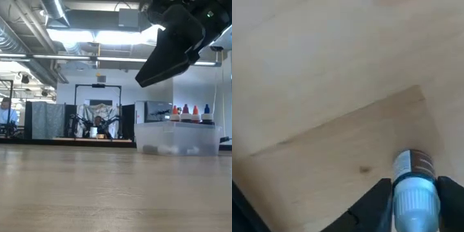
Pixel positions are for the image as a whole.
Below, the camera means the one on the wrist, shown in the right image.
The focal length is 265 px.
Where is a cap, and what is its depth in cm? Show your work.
Location: (413, 207)
Edges: (394, 214), (438, 214)
Apparent size = 438 - 394 = 44 px
Actual size ≈ 1.4 cm
Distance = focal length * actual size / apparent size = 265 * 1.4 / 44 = 8.4 cm
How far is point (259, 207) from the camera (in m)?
0.141
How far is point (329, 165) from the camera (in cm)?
12.5
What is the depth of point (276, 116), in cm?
11.7
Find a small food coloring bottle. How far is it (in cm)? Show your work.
Location: (412, 177)
Edges: (393, 200), (439, 200)
Apparent size = 439 - 393 = 46 px
Actual size ≈ 1.6 cm
Distance = focal length * actual size / apparent size = 265 * 1.6 / 46 = 9.2 cm
